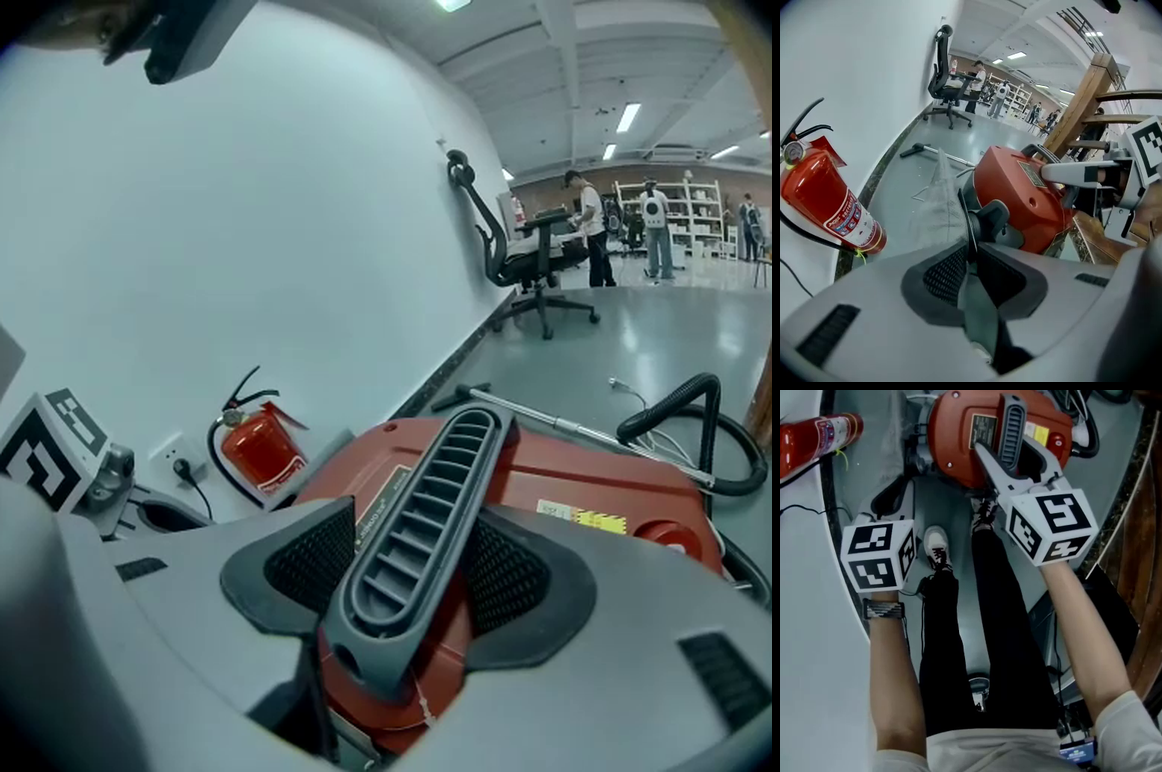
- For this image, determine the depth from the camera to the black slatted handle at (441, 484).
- 9.4 centimetres
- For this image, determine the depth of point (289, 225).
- 52.3 centimetres
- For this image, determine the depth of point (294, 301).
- 56.0 centimetres
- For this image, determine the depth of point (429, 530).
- 8.2 centimetres
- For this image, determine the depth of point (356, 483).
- 14.2 centimetres
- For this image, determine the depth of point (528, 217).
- 117.9 centimetres
